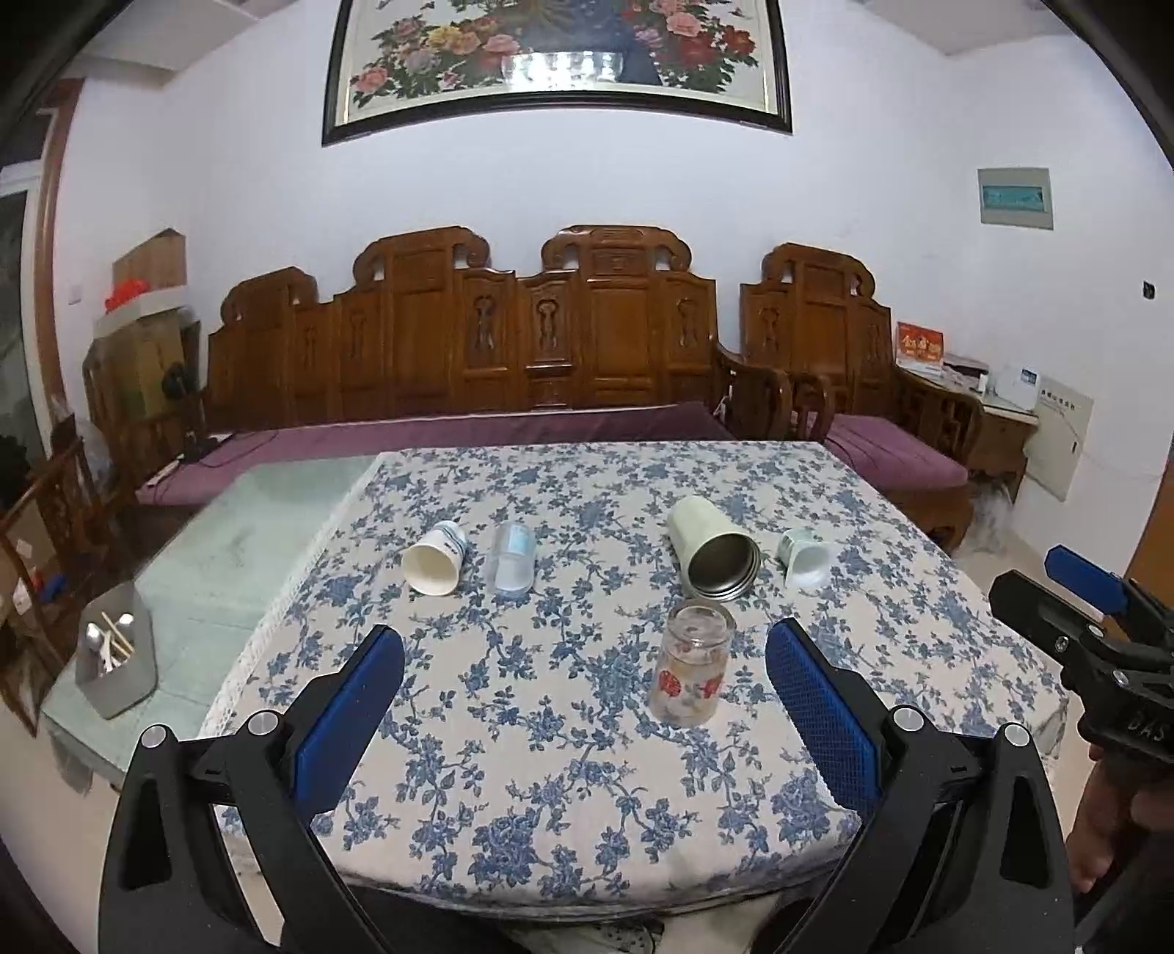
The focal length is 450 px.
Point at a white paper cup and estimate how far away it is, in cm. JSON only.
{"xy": [434, 559], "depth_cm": 49.5}
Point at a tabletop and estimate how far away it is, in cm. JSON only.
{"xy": [557, 792], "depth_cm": 29.9}
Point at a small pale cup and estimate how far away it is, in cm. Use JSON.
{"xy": [805, 557], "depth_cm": 50.6}
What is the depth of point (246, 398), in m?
1.456
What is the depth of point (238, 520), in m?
0.661
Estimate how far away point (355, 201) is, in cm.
126.4
